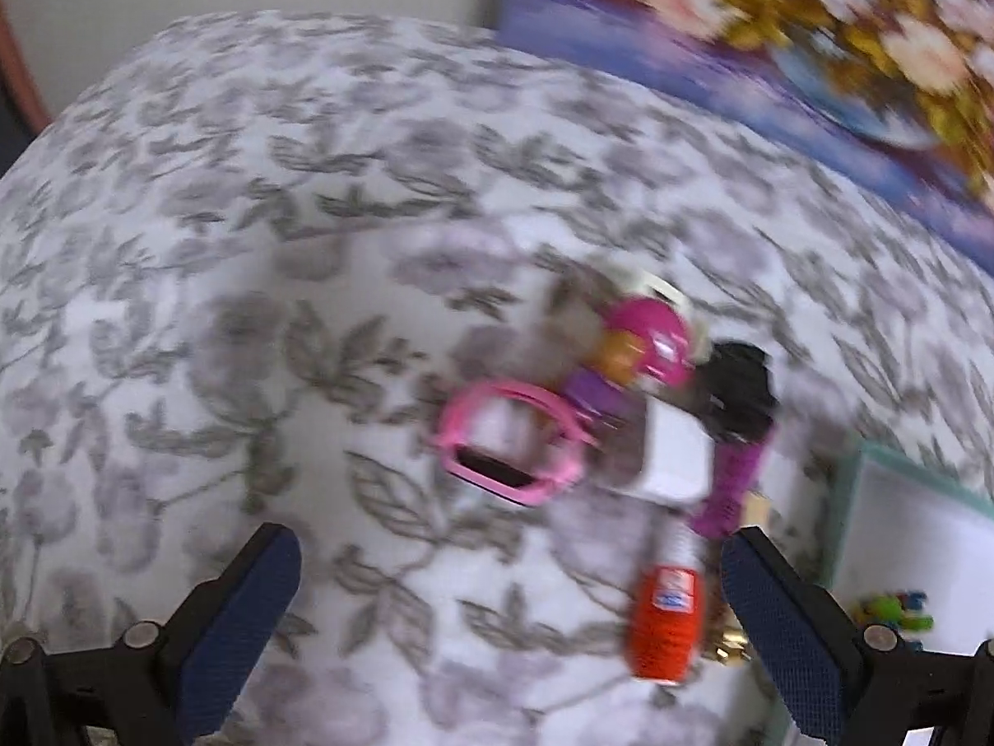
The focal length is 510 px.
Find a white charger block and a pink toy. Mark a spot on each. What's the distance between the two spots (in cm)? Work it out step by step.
White charger block: pixel (659, 454), depth ~ 19.8 cm
Pink toy: pixel (645, 317), depth ~ 19.4 cm
Offset in the image plane ~ 5.6 cm
Depth offset = 19.8 - 19.4 = 0.4 cm
Straight-line distance = sqrt(offset in the image plane**2 + depth offset**2) = sqrt(5.6**2 + 0.4**2) = 5.6 cm
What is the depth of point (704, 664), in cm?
19.5
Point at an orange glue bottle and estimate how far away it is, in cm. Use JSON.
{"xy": [668, 603], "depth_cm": 19.1}
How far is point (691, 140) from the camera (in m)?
0.340
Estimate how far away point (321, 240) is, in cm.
26.7
